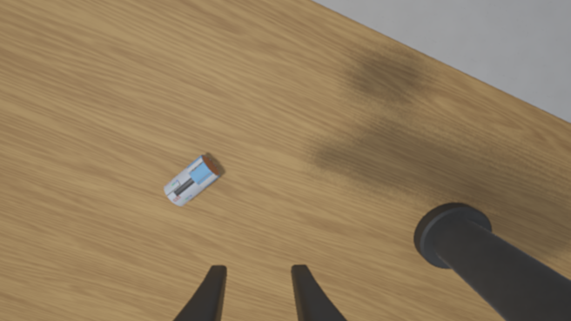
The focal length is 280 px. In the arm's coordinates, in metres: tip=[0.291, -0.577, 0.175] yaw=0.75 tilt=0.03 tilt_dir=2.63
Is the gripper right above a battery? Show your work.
Battery: at (191, 180)
Going straight down, the gripper lands at: (260, 149)
Error right in the image ≈ -0.079 m
Error up in the image ≈ -0.029 m
Image right, in the arm's axes = (cos(yaw), sin(yaw)) = (cos(0.75), sin(0.75)) = (0.732, 0.682)
Image up, in the arm's axes = (-sin(yaw), cos(yaw)) = (-0.682, 0.732)
Move = error right × image right + error up × image up = -0.079 × (0.732, 0.682) + (-0.029) × (-0.682, 0.732) = (-0.038, -0.075) m
New position = tip + move = (0.291, -0.577) + (-0.038, -0.075) = (0.253, -0.652) m
Distance to move = √((-0.038)² + (-0.075)²) = 0.084 m
Lined up (within 0.02 m)? 0.084 ≥ 0.02, so no
